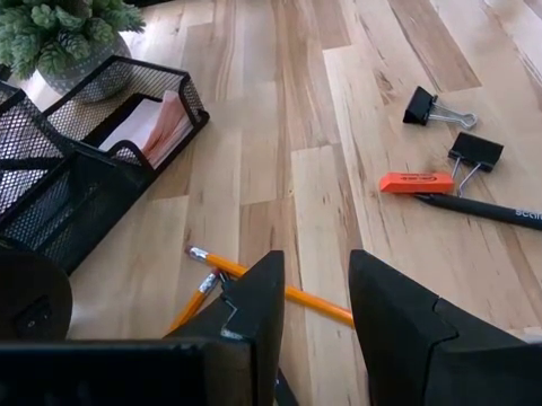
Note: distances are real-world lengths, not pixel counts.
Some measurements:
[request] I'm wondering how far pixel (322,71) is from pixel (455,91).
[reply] It comes to 5in.
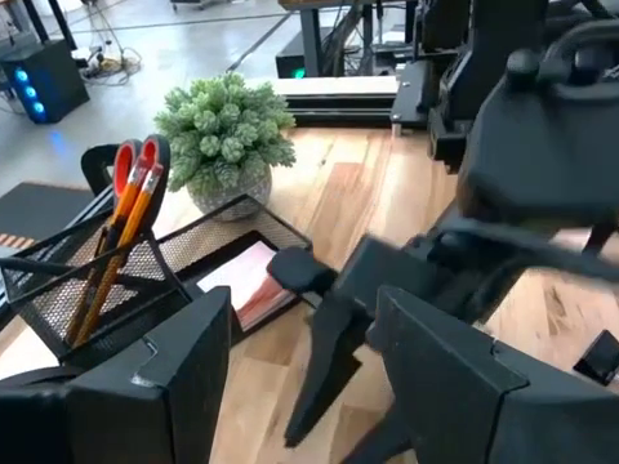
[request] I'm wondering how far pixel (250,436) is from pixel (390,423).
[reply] It comes to 4in.
